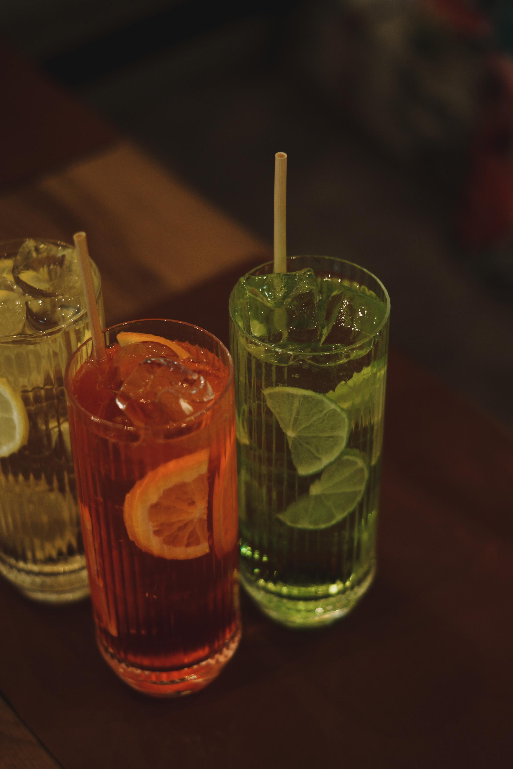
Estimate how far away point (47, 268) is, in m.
0.65
